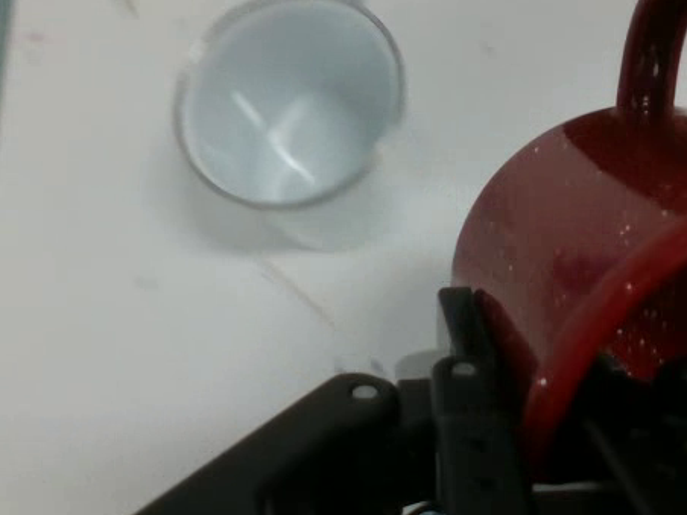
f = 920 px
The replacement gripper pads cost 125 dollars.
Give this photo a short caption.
Robot gripper holding a mug near a cup
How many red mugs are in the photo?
There is one red mug.
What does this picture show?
A black gripper holds a red mug above a white surface, with a pale, clear-looking cup standing nearby.
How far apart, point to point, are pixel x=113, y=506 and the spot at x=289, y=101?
About 0.196 m apart.
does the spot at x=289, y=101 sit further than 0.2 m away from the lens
yep
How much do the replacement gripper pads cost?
125 dollars
